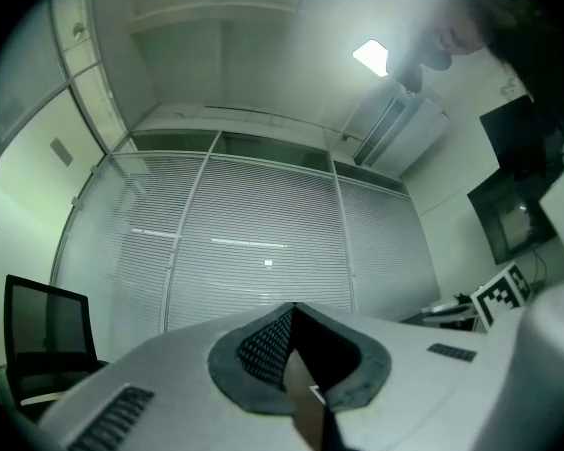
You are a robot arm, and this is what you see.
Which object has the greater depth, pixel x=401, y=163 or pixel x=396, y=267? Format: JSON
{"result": "pixel x=401, y=163"}

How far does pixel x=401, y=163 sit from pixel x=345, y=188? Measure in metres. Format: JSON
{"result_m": 1.08}

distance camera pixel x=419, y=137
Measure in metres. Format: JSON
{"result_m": 1.24}

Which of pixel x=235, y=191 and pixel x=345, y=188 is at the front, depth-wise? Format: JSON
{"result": "pixel x=235, y=191"}

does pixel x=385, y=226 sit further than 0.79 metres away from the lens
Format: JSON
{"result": true}

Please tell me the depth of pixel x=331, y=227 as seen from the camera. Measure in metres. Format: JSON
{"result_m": 1.26}

